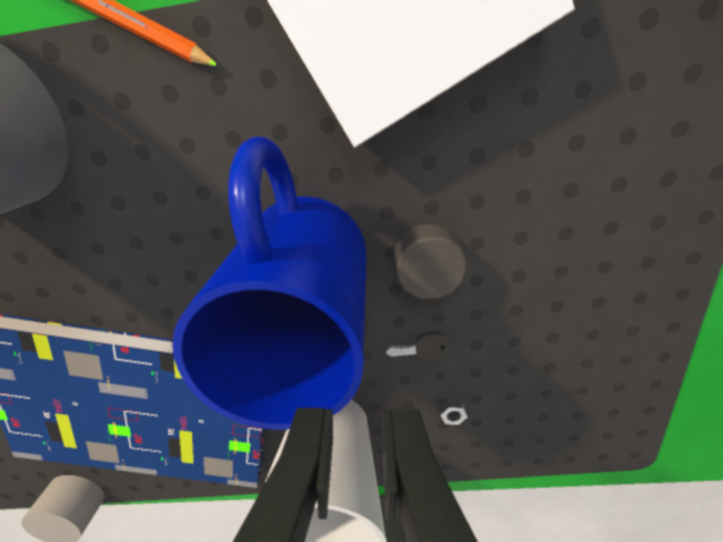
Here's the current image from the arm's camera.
How far is the pencil seen at x=147, y=29 away from the mug seen at x=270, y=331? -> Approx. 14.3 centimeters.
Along the viewing direction, how far away is the mug seen at x=270, y=331? -> Approx. 19.1 centimeters.
Checking: how far is the book seen at x=114, y=405 from the nut seen at x=454, y=414? -> Approx. 23.2 centimeters.
So which is further, the book seen at x=114, y=405 or the pencil seen at x=147, y=29? -> The book.
How far off is the cylinder seen at x=429, y=262 from point x=7, y=54? -> Approx. 21.3 centimeters.
